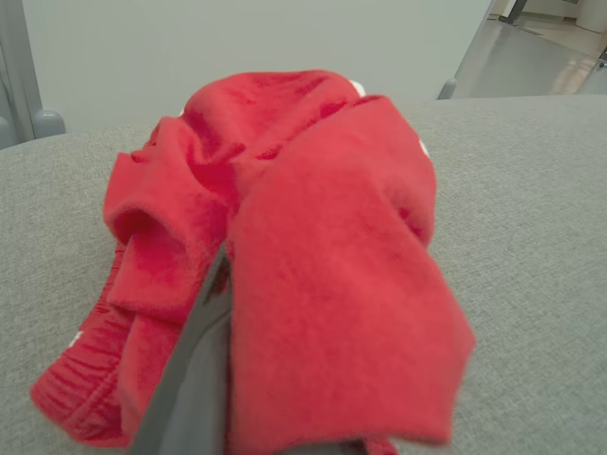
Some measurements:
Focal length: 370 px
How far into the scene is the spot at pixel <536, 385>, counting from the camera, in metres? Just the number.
0.175
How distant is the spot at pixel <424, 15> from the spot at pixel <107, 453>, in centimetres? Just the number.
90.4
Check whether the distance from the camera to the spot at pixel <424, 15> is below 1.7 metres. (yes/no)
Yes
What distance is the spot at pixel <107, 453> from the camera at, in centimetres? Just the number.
11.6
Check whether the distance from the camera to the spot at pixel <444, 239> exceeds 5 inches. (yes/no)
Yes
